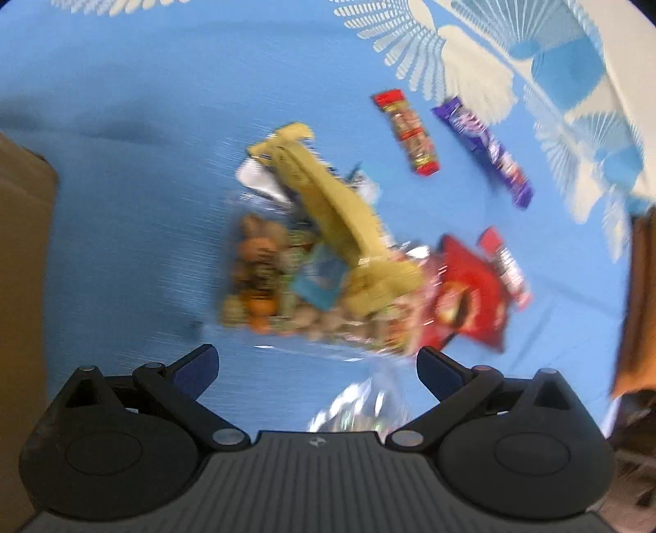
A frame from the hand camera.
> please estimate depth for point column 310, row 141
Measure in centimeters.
18.5 centimeters.
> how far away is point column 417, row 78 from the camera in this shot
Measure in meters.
0.220 meters.
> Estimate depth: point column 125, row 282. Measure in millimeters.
147 millimeters.
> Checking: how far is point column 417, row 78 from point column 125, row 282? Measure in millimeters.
275 millimeters.
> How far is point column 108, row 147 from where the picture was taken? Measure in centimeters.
14.0 centimeters.
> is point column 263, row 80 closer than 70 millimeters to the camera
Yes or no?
No.
